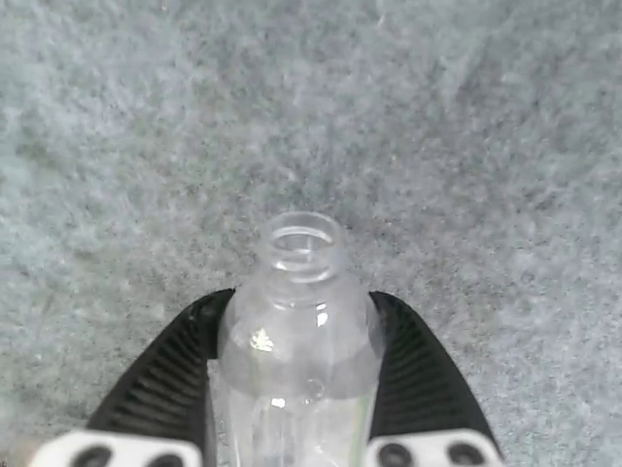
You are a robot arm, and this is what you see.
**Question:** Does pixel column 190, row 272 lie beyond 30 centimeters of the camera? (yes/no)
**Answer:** no

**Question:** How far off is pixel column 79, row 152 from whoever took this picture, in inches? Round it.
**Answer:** 6 inches

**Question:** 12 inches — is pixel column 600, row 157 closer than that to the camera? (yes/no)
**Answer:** yes

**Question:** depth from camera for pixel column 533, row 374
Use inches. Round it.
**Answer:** 7 inches

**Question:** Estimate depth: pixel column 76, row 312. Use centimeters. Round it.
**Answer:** 16 centimeters

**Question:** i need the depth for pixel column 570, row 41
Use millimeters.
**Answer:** 138 millimeters

